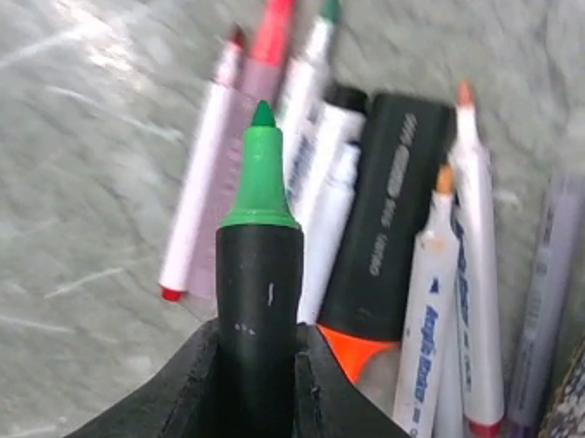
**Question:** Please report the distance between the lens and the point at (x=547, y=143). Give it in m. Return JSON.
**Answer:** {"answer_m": 0.202}

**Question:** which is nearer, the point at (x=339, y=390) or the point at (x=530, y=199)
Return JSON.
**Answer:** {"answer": "point at (x=339, y=390)"}

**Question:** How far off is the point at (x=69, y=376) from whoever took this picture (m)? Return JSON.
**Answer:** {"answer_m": 0.239}

